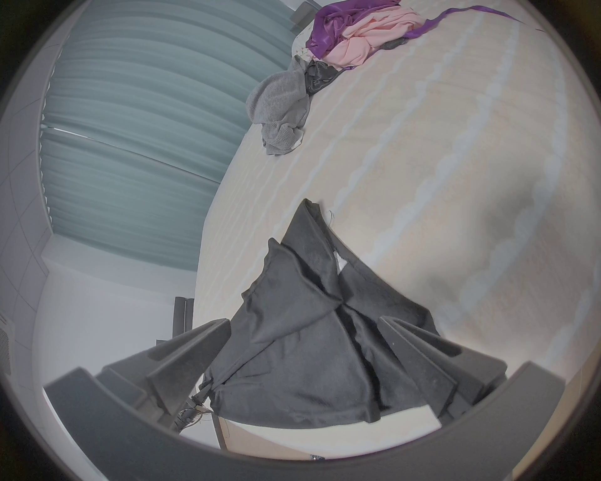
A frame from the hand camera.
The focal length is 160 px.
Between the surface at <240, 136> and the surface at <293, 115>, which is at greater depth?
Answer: surface at <240, 136>
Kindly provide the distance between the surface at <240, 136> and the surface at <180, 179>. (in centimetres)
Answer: 72.6
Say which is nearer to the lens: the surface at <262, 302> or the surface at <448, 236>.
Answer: surface at <448, 236>
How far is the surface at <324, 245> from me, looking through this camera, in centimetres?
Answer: 16.9
